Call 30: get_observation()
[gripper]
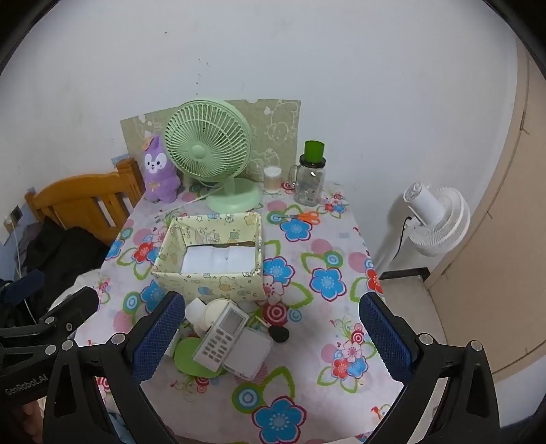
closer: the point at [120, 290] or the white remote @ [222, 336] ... white remote @ [222, 336]
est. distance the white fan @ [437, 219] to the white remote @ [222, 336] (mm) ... 763
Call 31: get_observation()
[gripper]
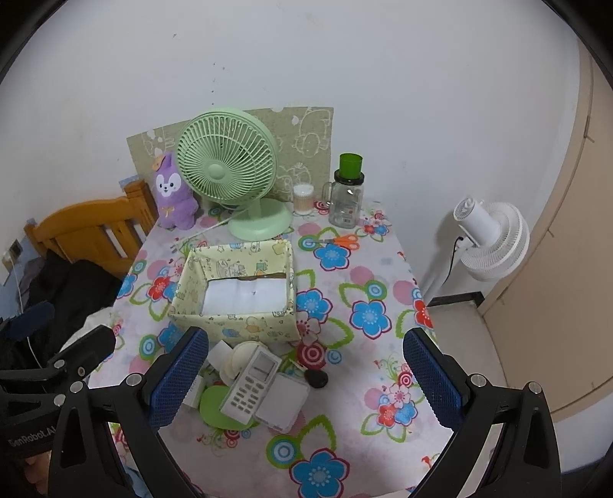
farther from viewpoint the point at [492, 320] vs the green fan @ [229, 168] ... point at [492, 320]
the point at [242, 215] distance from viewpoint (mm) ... 616
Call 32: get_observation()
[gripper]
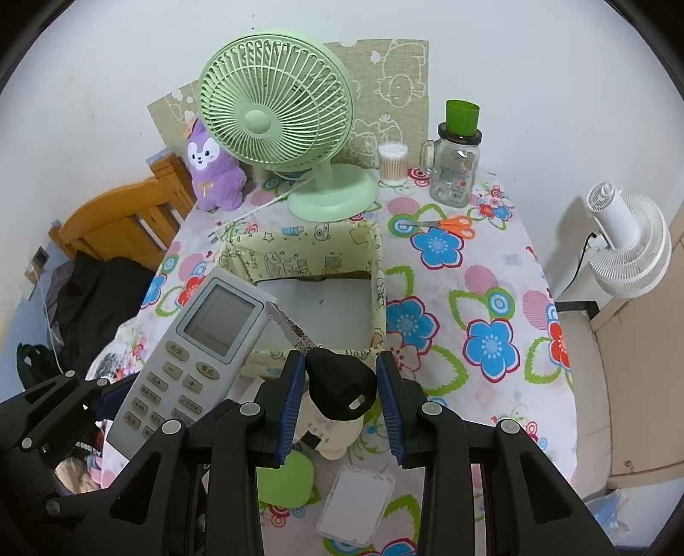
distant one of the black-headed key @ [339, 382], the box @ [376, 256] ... box
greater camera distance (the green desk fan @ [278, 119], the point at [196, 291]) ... green desk fan @ [278, 119]
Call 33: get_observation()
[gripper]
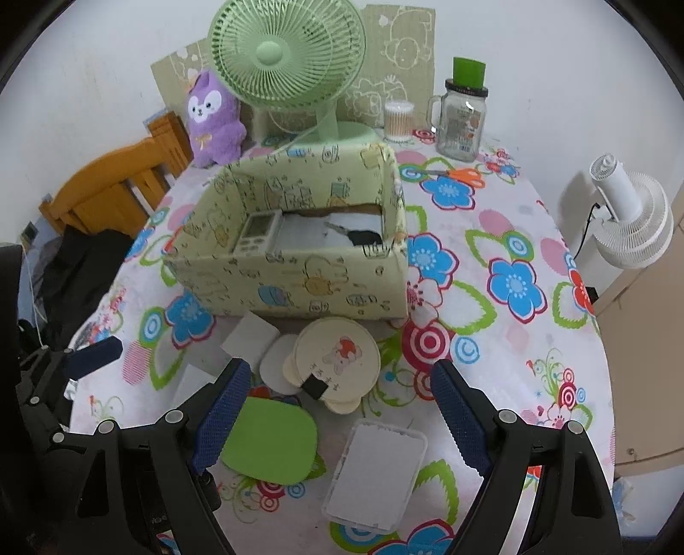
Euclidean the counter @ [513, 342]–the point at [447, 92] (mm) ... 383
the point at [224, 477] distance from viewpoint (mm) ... 178
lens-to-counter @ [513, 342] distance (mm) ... 218
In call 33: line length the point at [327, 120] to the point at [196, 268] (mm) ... 350
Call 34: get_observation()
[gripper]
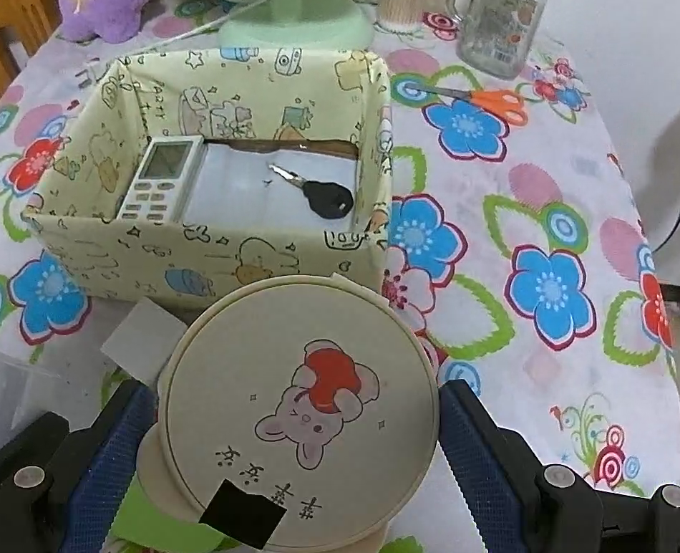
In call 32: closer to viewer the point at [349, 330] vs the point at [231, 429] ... point at [231, 429]
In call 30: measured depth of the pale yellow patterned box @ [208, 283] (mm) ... 342
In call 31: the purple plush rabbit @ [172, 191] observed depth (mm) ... 547
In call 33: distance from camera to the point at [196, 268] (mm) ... 190
